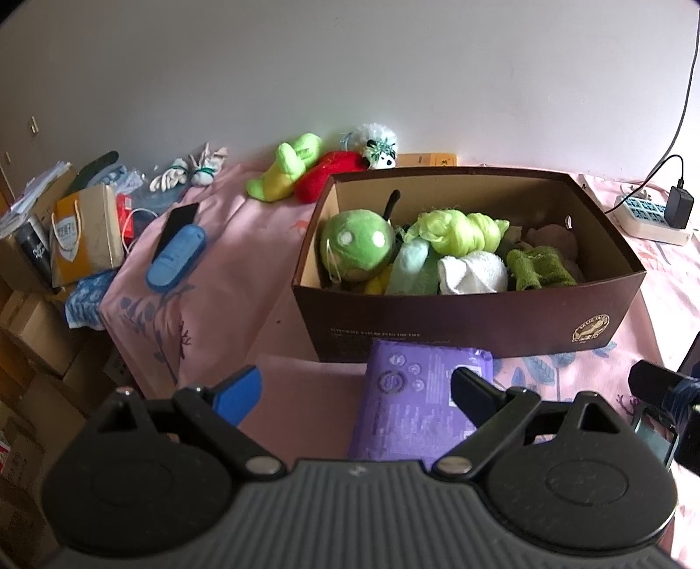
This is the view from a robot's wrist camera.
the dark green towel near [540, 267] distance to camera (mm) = 284
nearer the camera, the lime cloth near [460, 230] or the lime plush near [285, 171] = lime cloth
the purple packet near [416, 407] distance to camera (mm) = 218
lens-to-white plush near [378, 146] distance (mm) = 591
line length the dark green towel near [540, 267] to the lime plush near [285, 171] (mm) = 468
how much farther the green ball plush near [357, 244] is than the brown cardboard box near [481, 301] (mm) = 84
